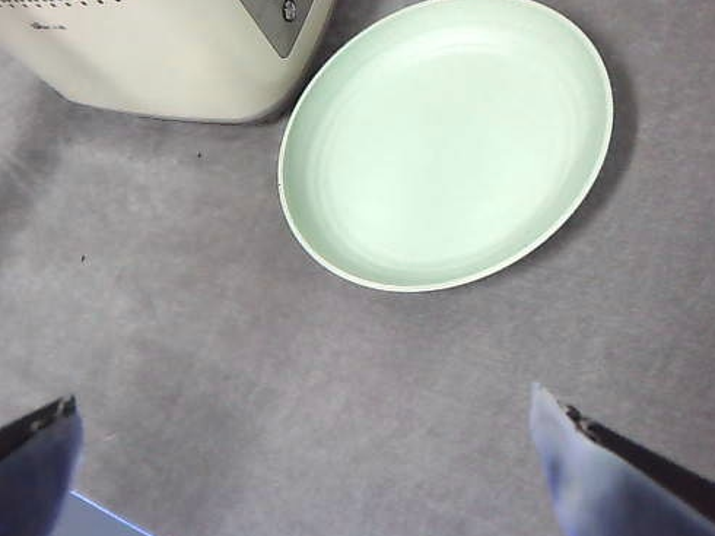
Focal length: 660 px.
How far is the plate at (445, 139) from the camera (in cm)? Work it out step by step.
Real size ≈ 19.8 cm
Edge pixels: (287, 221), (602, 64)
Apparent size = √((602 - 287)² + (221 - 64)²) = 352 px
Depth = focal length × real size / apparent size = 660 × 19.8 / 352 = 37.1 cm
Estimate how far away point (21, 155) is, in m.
0.585
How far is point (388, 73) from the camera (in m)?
0.432
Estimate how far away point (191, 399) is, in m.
0.424
